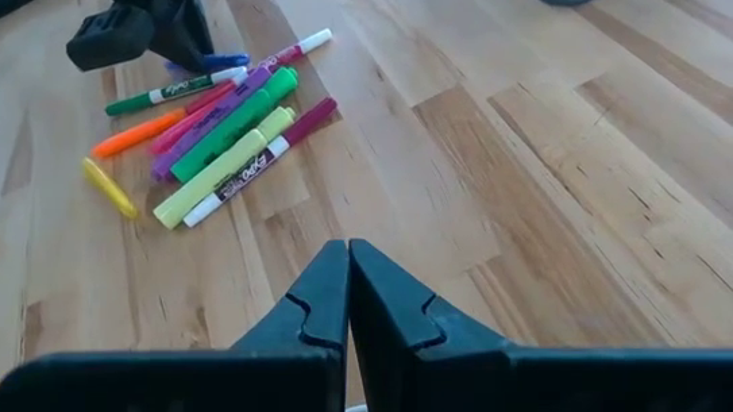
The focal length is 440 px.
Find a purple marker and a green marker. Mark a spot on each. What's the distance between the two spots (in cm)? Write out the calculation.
Purple marker: at (257, 79), depth: about 34.6 cm
Green marker: at (242, 120), depth: about 33.0 cm
Difference across the image: about 3.6 cm
Depth difference = 34.6 - 33.0 = 1.6 cm
Straight-line distance = sqrt(difference across the image^2 + depth difference^2) = sqrt(3.6^2 + 1.6^2) = 3.9 cm
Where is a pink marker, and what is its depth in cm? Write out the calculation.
Location: (311, 119)
Edges: (187, 223), (334, 100)
Size in pixels = sqrt((334 - 187)^2 + (223 - 100)^2) = 192 px
True size: about 13.6 cm
Distance = focal length * true size / size in pixels = 440 * 13.6 / 192 = 31.2 cm
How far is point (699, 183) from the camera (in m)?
0.222
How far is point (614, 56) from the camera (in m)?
0.276
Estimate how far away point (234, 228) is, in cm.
29.5
